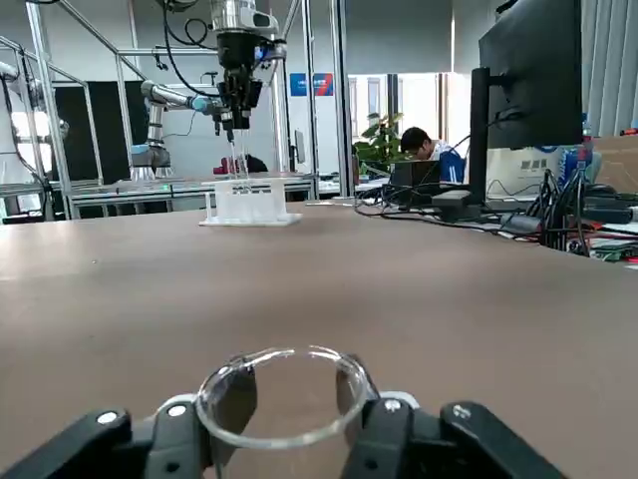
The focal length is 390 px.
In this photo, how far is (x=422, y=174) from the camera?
105.3 cm

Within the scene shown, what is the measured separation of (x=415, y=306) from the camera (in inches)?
12.78

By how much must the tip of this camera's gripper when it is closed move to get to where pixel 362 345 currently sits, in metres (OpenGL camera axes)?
(0.037, -0.016, -0.104)

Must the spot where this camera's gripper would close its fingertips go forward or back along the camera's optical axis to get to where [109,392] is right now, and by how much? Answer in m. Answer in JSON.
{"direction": "forward", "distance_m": 0.064}

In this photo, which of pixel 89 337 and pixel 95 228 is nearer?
pixel 89 337

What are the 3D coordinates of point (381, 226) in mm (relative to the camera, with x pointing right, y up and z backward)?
(118, 29, -752)

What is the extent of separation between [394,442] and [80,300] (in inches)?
15.73

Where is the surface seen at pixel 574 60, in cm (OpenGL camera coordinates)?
(43.1, 30.6, -64.9)

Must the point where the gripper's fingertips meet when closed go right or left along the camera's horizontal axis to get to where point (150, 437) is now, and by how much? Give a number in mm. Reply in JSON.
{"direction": "left", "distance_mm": 36}

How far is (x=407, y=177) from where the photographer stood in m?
1.083

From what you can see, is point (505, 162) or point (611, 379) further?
point (505, 162)

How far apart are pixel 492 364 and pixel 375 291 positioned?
0.152 m

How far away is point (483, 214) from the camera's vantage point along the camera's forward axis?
2.769 feet

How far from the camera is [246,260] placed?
0.525 m

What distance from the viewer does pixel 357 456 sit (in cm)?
8.1

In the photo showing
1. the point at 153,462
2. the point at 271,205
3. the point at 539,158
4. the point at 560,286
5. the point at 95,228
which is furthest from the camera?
the point at 539,158

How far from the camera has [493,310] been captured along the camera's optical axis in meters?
0.308

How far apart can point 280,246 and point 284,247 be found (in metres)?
0.013

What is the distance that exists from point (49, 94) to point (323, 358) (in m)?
2.166

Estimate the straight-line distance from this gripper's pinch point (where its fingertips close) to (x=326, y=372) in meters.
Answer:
0.024

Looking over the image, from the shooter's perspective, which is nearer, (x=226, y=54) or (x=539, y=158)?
(x=226, y=54)

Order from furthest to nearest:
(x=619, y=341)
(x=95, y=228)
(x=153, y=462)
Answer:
1. (x=95, y=228)
2. (x=619, y=341)
3. (x=153, y=462)

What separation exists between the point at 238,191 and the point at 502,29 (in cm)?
72.3

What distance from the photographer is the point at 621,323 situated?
0.887ft

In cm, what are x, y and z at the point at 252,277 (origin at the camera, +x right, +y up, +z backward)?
(-7.7, -4.2, -43.9)

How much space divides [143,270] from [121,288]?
7.4cm

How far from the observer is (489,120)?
1016mm
